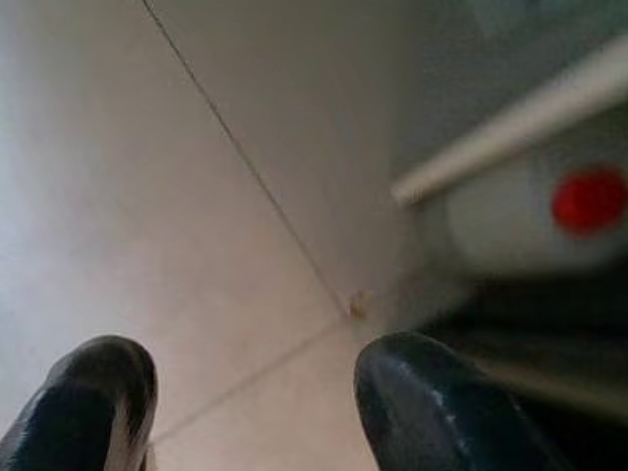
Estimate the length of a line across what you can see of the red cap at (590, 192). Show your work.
True size ≈ 4.6 cm
Opposite edges: (590, 168), (590, 233)
Apparent size = 233 - 168 = 65 px
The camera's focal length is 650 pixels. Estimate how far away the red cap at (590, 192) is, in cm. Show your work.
Distance = focal length × true size / apparent size = 650 × 4.6 / 65 = 46.0 cm
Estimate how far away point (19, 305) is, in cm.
65.7
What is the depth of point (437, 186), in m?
0.63
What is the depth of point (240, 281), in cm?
67.3
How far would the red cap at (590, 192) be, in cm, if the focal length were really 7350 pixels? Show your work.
Distance = focal length × true size / apparent size = 7350 × 4.6 / 65 = 520.2 cm
